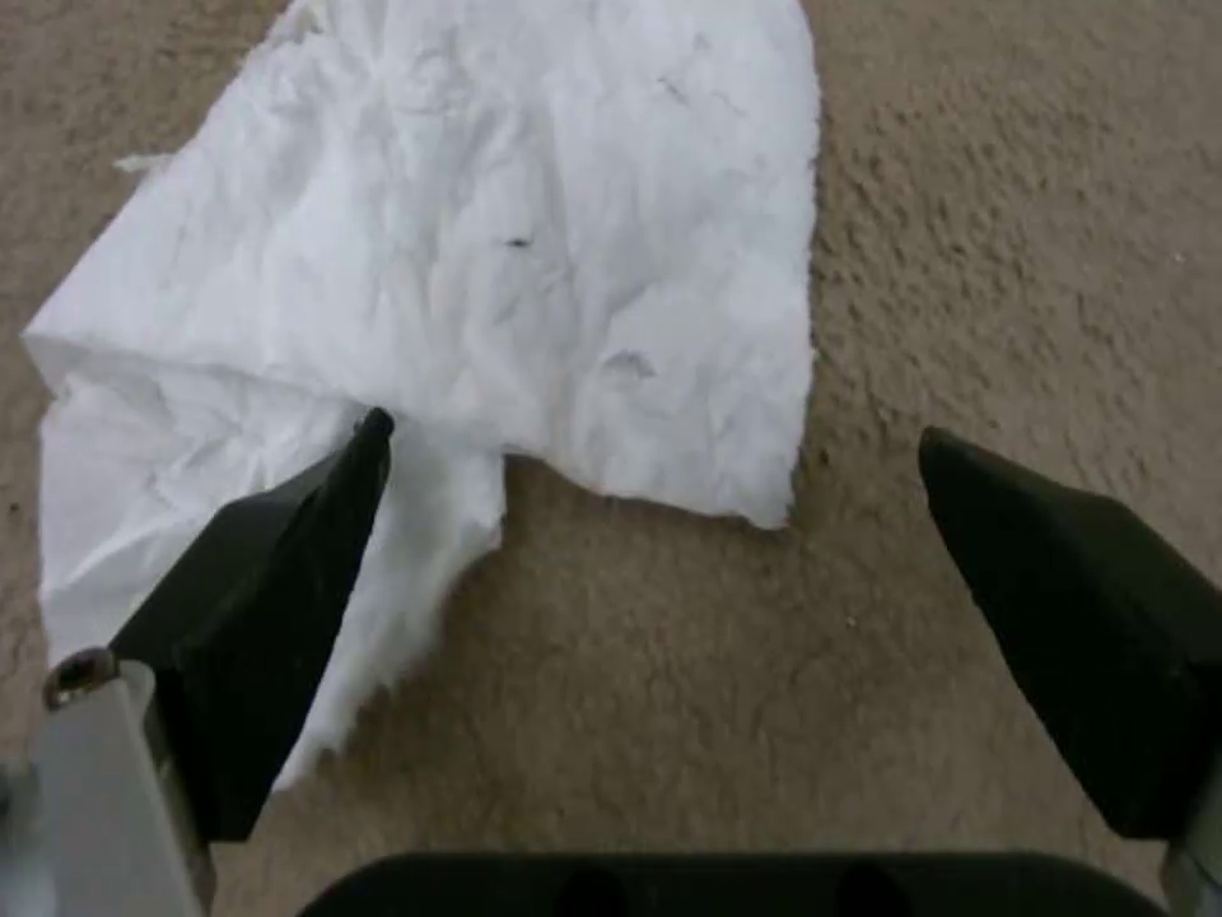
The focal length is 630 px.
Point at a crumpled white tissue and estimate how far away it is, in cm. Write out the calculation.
Position in the image: (511, 255)
Endpoints: (54, 398), (807, 398)
Size in pixels = 807 - 54 = 753 px
Real size ≈ 13.5 cm
Distance = focal length · real size / size in pixels = 630 · 13.5 / 753 = 11.3 cm
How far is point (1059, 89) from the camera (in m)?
0.150
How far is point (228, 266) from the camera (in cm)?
11.1
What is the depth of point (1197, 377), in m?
0.137
